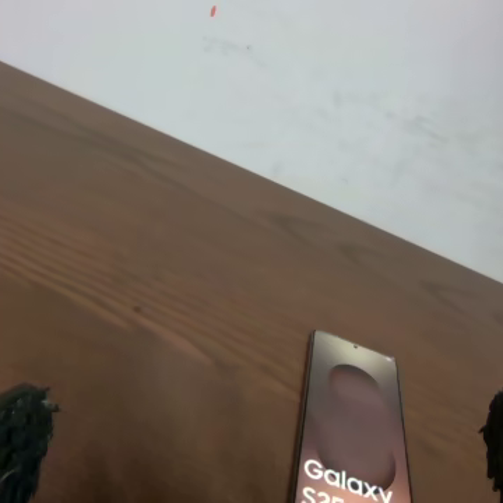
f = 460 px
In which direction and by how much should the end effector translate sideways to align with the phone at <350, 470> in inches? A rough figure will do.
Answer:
right: 2
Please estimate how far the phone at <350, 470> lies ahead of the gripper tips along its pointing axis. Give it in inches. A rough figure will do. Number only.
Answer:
5
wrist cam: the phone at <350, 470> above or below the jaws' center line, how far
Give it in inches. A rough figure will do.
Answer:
down: 7
